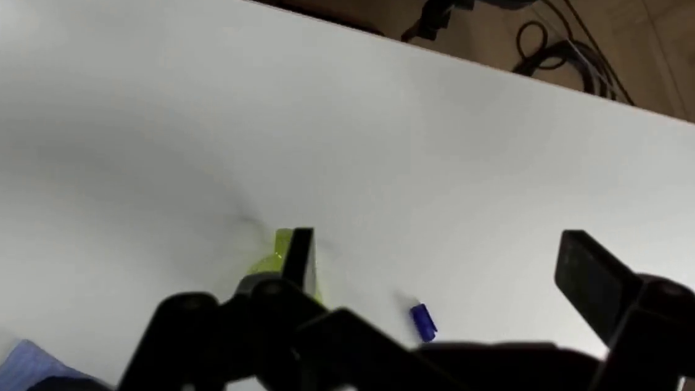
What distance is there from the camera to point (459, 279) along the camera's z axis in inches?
20.09

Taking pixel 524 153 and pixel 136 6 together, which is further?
pixel 524 153

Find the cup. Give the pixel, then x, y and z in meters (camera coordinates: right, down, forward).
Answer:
[264,266], at (-0.084, 0.072, 0.463)

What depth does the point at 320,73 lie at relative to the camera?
0.461 metres

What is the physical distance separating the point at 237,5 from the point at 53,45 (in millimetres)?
174

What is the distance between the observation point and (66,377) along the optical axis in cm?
46.5

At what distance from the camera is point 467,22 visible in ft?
3.994

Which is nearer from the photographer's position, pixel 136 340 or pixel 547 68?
pixel 136 340

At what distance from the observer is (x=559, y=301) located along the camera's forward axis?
20.83 inches

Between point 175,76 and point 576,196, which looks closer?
point 175,76

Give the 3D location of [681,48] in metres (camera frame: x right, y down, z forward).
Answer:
(0.970, -0.427, 1.297)

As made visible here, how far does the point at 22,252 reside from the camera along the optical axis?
0.450 meters

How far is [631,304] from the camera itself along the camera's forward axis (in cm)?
11.0

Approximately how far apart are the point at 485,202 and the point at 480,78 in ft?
0.443

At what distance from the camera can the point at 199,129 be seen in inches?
17.88

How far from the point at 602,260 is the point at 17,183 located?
19.68 inches

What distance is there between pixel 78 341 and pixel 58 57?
282mm

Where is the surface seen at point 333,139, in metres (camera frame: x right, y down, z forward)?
(-0.015, -0.059, 0.472)
